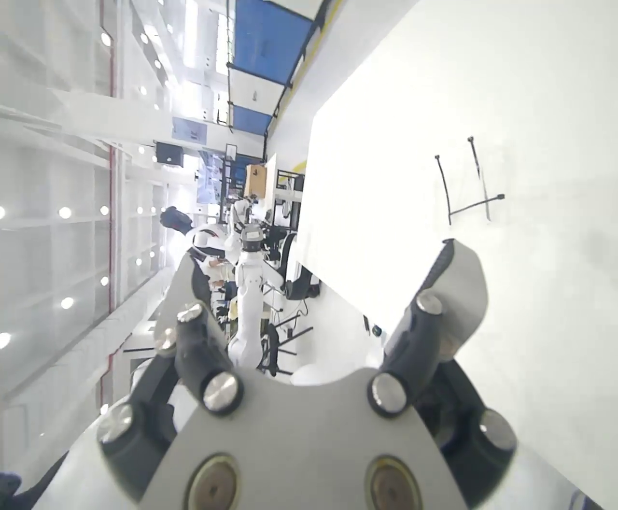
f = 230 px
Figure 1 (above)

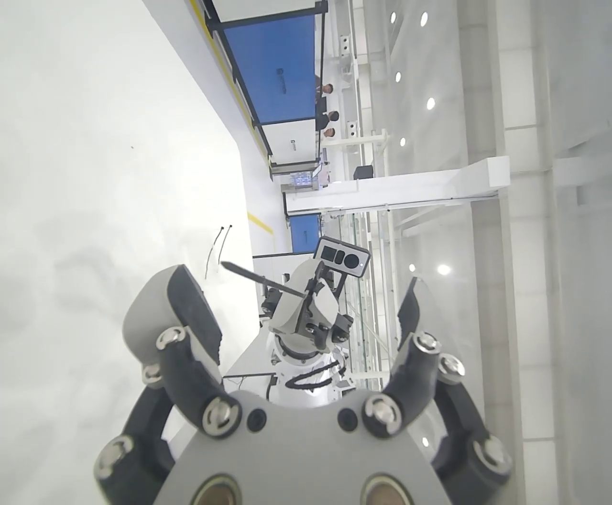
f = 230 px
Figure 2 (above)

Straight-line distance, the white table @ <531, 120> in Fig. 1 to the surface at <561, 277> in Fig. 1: 16 cm.
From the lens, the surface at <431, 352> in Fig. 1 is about 7 cm away.
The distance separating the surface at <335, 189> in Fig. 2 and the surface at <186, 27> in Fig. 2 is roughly 224 cm.
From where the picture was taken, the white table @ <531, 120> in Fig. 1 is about 22 cm away.
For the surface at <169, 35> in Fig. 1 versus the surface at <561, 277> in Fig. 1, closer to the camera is the surface at <561, 277> in Fig. 1.
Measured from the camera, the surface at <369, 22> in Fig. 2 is 394 cm away.
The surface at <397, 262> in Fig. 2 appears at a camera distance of 462 cm.
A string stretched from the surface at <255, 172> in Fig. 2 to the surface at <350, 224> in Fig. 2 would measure 273 cm.
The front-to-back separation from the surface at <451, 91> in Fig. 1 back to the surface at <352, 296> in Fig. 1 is 20 cm.
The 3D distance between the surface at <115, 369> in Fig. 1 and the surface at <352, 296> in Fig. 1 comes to 630 cm.
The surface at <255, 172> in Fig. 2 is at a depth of 267 cm.
